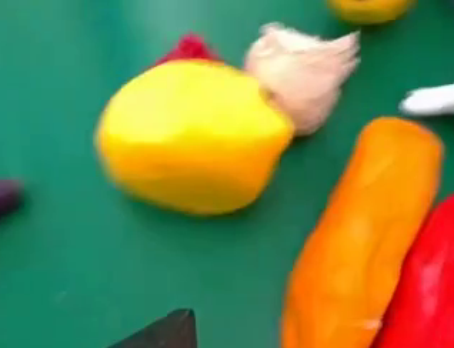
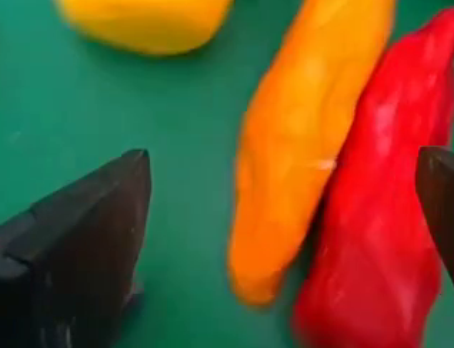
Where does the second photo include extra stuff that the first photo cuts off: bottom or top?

bottom

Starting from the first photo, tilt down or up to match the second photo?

down

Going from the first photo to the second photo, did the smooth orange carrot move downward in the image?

no

